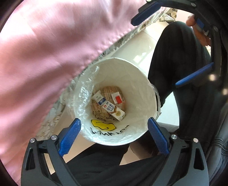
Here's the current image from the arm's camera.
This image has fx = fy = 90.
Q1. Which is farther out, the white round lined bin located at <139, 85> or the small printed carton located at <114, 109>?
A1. the small printed carton

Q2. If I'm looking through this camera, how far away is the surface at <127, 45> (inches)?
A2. 26.7 inches

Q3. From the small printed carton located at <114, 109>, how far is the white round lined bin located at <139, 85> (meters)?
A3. 0.208 meters

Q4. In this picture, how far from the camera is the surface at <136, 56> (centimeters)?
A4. 68.5 centimeters

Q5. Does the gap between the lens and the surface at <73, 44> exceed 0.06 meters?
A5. yep

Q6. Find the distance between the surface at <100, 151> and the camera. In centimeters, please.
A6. 23.1 centimeters

